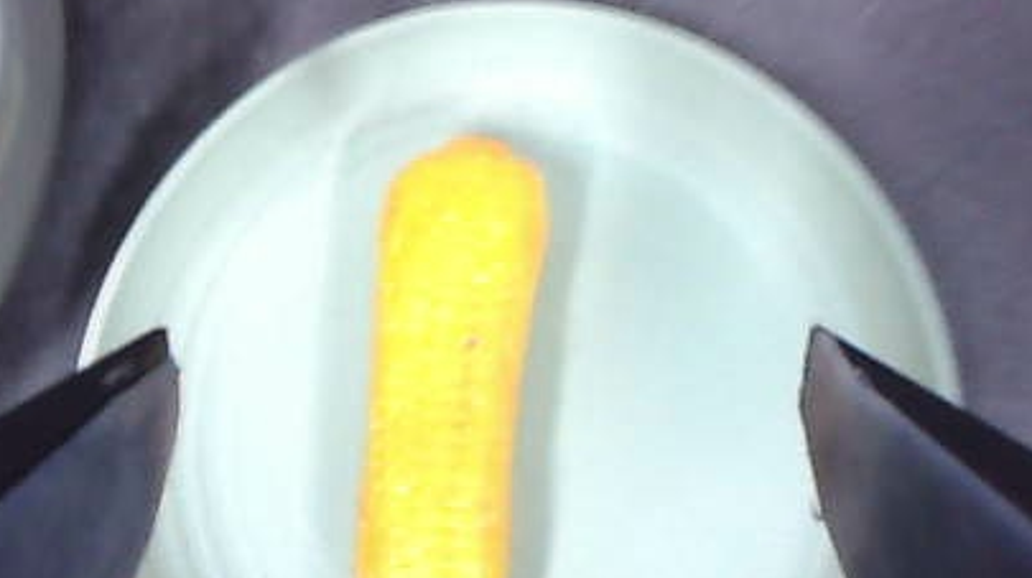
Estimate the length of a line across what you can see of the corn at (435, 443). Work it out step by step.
Real size ≈ 3.1 cm
Edge pixels: (371, 436), (510, 452)
Apparent size = √((510 - 371)² + (452 - 436)²) = 140 px
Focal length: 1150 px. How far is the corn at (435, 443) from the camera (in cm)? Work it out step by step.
Depth = focal length · real size / apparent size = 1150 · 3.1 / 140 = 25.5 cm
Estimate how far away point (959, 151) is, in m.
0.30
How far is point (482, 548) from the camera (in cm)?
24.3
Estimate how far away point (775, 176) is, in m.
0.28
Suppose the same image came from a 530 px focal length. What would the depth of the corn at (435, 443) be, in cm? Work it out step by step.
Depth = focal length · real size / apparent size = 530 · 3.1 / 140 = 11.7 cm
